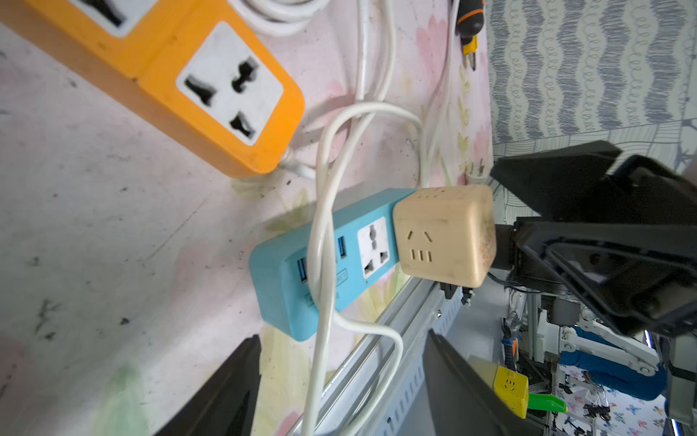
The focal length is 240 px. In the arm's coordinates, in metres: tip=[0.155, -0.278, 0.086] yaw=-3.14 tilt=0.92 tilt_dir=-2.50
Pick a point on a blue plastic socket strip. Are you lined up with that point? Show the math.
Blue plastic socket strip: at (279, 279)
Spot straight below the gripper: (276, 316)
Gap right in the picture: about -0.003 m
Gap up in the picture: about 0.020 m
Picture right, in the arm's axes = (cos(yaw), sin(yaw)) = (cos(-3.14), sin(-3.14)) = (-1.000, -0.002)
Picture up, in the arm's axes = (-sin(yaw), cos(yaw)) = (0.002, -1.000)
Move = gap right * picture right + gap up * picture up = -0.003 * (-1.000, -0.002) + 0.020 * (0.002, -1.000) = (0.003, -0.020) m
Goal = tip + move = (0.155, -0.278) + (0.003, -0.020) = (0.158, -0.298) m
Length of the move = sqrt(0.003^2 + (-0.020)^2) = 0.02022 m
Lined up (within 0.02 m)? 0.02022 >= 0.02, so no
